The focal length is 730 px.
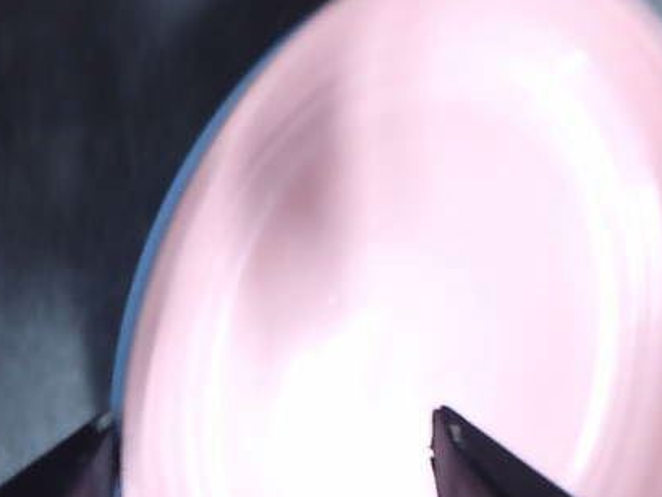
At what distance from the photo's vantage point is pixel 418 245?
191 mm

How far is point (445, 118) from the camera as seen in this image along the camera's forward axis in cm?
18.8

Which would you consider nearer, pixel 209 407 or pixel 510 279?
pixel 209 407

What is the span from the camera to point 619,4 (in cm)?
19.9

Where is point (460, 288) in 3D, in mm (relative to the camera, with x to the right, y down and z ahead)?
(35, 11, 202)

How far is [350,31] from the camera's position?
15.9cm

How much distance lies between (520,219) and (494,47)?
5.0 cm

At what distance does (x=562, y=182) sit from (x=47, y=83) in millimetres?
143

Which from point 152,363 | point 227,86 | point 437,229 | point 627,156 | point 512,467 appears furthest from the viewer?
point 627,156

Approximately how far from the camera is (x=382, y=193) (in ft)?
0.596

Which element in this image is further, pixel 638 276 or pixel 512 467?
pixel 638 276

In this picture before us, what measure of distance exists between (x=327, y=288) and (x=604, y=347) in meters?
0.108

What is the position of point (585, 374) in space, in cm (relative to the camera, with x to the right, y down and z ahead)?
(7.9, 4.0, 23.7)

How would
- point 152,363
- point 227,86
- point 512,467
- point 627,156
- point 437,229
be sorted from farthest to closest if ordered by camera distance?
1. point 627,156
2. point 437,229
3. point 227,86
4. point 152,363
5. point 512,467

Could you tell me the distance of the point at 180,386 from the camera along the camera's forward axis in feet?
0.490

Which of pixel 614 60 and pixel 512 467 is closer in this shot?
pixel 512 467

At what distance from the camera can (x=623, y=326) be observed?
239 millimetres

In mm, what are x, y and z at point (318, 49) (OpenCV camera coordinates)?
(-3, -42, 156)

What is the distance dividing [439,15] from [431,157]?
0.115 feet

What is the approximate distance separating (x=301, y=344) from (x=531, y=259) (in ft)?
0.261

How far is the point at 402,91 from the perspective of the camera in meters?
0.176

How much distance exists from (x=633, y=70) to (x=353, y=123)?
90 mm

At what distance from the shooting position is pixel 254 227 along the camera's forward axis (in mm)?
160
